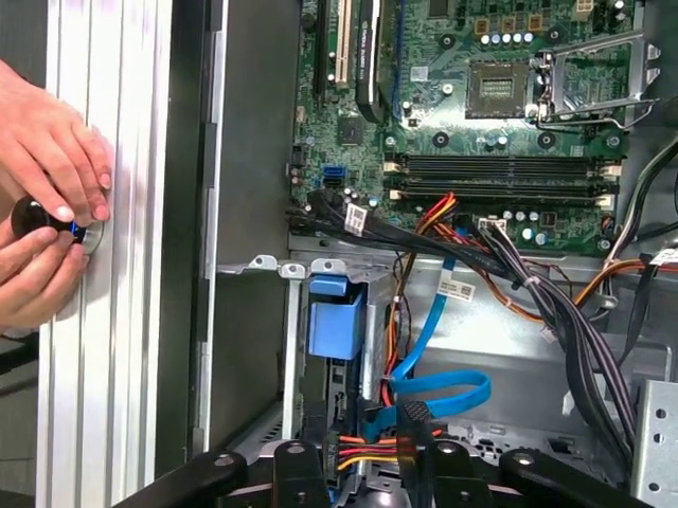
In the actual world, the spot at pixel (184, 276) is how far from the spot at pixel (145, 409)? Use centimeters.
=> ~29.0 cm
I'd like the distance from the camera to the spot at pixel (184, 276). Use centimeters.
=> ~20.4 cm
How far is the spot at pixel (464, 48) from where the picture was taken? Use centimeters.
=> ~31.5 cm
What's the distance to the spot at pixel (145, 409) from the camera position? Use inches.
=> ~16.7 in
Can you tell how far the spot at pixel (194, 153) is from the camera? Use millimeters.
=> ~200 mm
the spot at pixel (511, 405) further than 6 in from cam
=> yes
